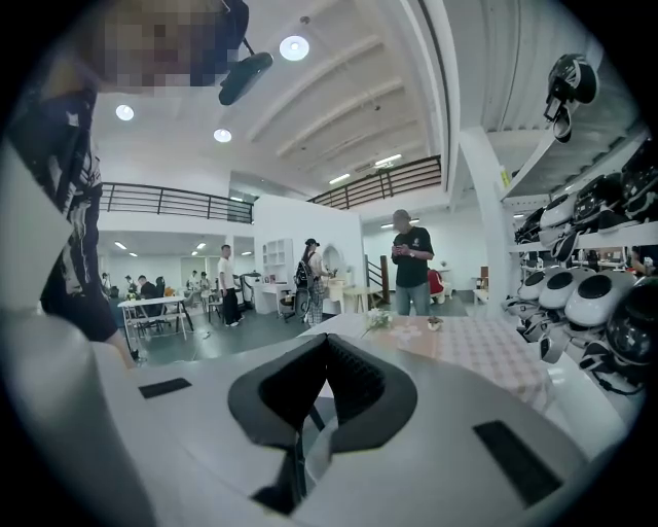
Relative to the camera, is the spot at pixel (188, 320) farther off than the spot at pixel (205, 166)? (Y/N)
N

Would you say the spot at pixel (268, 283) or the spot at pixel (276, 180) is farther from the camera? Reply in plain English.
As for the spot at pixel (268, 283) and the spot at pixel (276, 180), the farther away is the spot at pixel (276, 180).

distance camera the spot at pixel (278, 319)
Reply in plain English.
The range from the camera to the spot at pixel (278, 319) is 3.31 metres.

What distance separates the spot at pixel (208, 268) from the camera? Reply in plain English.
The camera is separated from the spot at pixel (208, 268) by 7.70 metres.

How distant is the spot at pixel (276, 180) from the spot at pixel (268, 283)? Reply in plain English.
The Euclidean distance from the spot at pixel (268, 283) to the spot at pixel (276, 180) measures 4.62 metres.

Depth to the spot at pixel (305, 224), please. Reply in plain English.
The distance from the camera to the spot at pixel (305, 224) is 3.57 metres.

Please compute the straight-line distance between the spot at pixel (305, 224) and the spot at pixel (208, 268). Reply in plain English.
The distance of the spot at pixel (305, 224) from the spot at pixel (208, 268) is about 7.75 metres.

